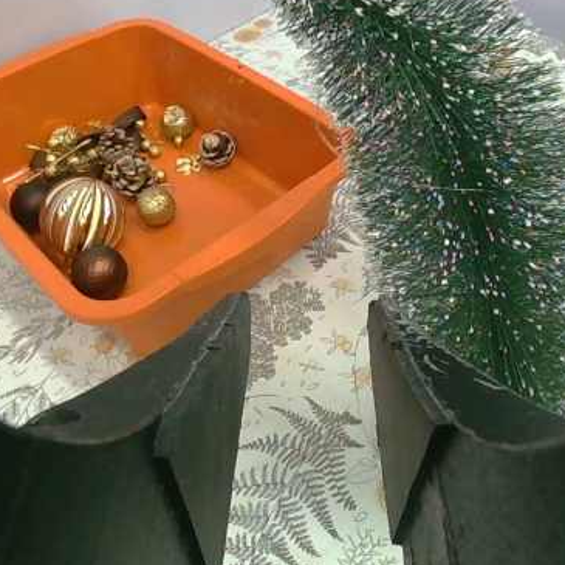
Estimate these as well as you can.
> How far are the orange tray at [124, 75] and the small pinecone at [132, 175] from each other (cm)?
Best guess: 16.9 cm.
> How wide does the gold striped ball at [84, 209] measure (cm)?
Around 7.4 cm, I'd say.
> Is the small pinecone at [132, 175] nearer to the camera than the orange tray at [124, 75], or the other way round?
The nearer one is the small pinecone.
